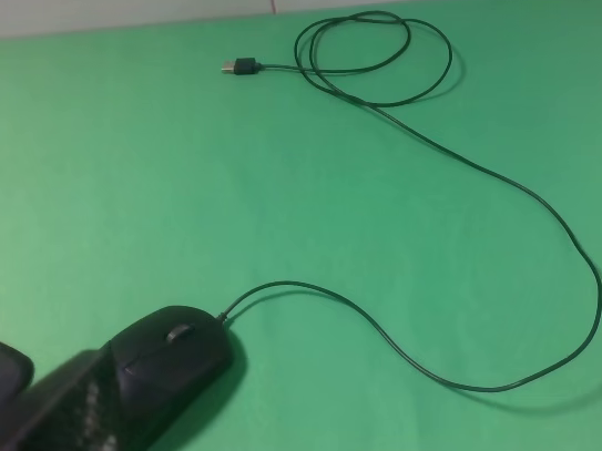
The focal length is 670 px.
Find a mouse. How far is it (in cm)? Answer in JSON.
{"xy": [171, 354], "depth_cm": 38.4}
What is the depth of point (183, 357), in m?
0.385
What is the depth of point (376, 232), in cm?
47.0
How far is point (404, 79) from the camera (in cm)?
58.9
